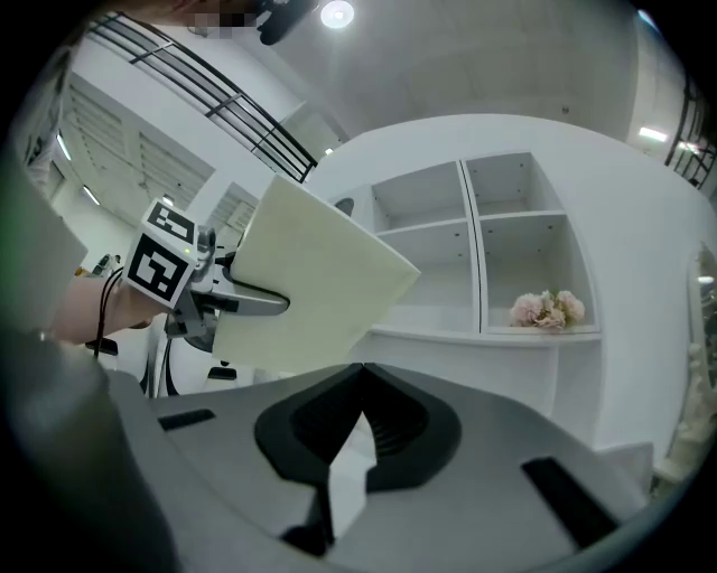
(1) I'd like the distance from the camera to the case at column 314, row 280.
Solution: 0.207 meters.
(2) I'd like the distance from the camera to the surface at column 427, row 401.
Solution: 0.062 meters.
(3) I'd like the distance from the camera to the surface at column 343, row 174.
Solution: 1.531 meters.
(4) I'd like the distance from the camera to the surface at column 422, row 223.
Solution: 0.781 meters.
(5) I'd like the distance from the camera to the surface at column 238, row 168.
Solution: 1.358 meters.
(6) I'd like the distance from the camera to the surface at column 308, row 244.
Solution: 0.184 meters.
